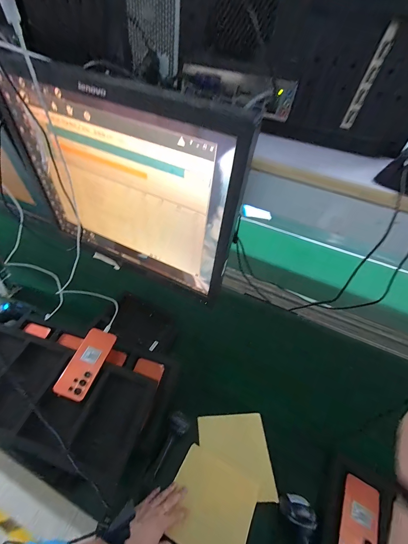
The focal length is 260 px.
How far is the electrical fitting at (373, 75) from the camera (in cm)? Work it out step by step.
Endpoints: (397, 20), (343, 129)
True span ≈ 14.2 cm
Apparent span = √((397 - 343)² + (129 - 20)²) = 122 px
Depth = focal length · true span / apparent span = 260 · 14.2 / 122 = 30.3 cm
